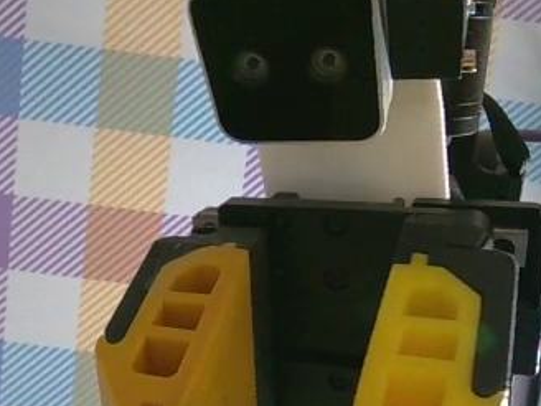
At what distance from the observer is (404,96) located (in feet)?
0.55

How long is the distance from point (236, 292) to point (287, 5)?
0.07m

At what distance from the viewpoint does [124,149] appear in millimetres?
745

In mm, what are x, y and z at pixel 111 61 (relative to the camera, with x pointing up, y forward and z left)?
(157, 737, 179)

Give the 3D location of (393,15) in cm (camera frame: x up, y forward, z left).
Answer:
(4.1, 14.7, -2.7)

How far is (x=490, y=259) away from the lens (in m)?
0.14

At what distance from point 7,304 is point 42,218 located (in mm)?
112

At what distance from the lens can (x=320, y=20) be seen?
145mm

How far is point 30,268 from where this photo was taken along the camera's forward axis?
75.1cm

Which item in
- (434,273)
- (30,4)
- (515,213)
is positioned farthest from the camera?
(30,4)

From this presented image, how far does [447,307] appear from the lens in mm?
134

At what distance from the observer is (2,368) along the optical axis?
75.6 cm

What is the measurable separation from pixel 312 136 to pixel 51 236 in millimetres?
644

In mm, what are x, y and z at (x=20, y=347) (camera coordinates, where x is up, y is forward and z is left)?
(-173, 756, 300)

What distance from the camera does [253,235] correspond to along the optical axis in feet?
0.56

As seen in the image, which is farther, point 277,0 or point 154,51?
point 154,51

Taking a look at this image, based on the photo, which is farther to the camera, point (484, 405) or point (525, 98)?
point (525, 98)

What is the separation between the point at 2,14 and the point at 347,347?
0.69 m

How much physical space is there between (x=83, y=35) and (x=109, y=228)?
0.717 ft

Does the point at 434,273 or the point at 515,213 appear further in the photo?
the point at 515,213

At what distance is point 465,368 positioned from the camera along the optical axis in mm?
118

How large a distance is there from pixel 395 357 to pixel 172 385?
43 millimetres

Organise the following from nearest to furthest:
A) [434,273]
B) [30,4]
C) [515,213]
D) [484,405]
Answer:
[484,405] → [434,273] → [515,213] → [30,4]
